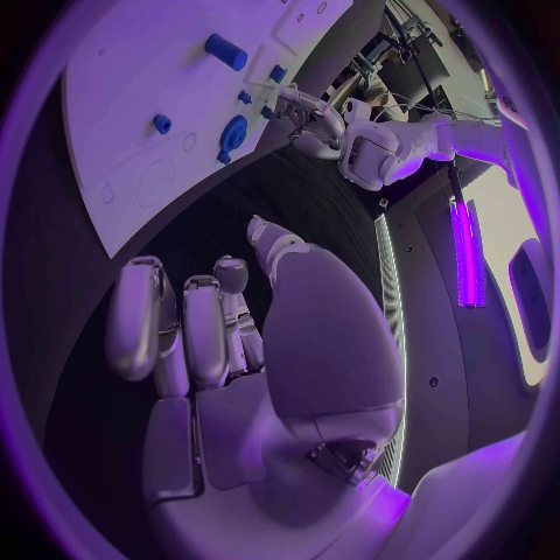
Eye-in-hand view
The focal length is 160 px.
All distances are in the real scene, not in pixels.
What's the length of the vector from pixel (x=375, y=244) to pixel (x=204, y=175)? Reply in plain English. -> The estimated distance from pixel (x=204, y=175) to pixel (x=375, y=244) is 8 ft.
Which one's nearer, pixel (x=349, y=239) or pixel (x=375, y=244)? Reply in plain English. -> Of pixel (x=349, y=239) and pixel (x=375, y=244), nearest the camera position is pixel (x=349, y=239).
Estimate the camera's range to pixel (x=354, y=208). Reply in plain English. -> The picture puts pixel (x=354, y=208) at a depth of 7 ft.
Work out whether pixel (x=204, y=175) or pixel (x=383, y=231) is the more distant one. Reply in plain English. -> From the camera's viewpoint, the farther of pixel (x=204, y=175) and pixel (x=383, y=231) is pixel (x=383, y=231).
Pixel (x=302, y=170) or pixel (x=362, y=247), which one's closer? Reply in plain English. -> For pixel (x=362, y=247) versus pixel (x=302, y=170), closer to the camera is pixel (x=302, y=170).
